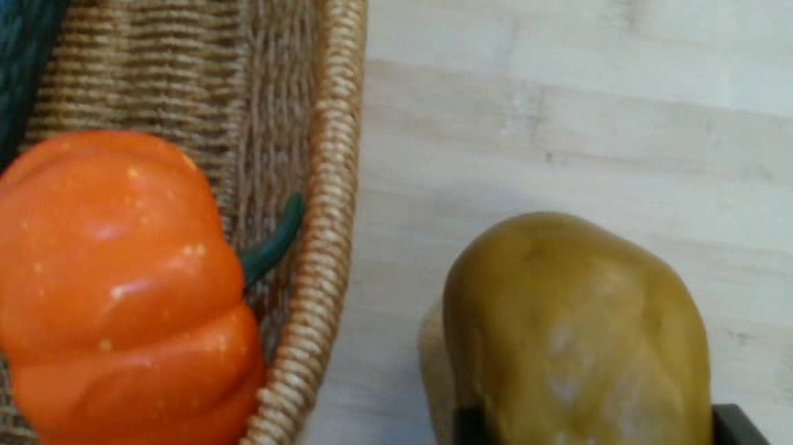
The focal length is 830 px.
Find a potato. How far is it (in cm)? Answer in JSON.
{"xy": [579, 375], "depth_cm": 16.0}
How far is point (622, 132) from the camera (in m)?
0.280
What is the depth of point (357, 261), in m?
0.266
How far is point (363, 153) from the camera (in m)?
0.278
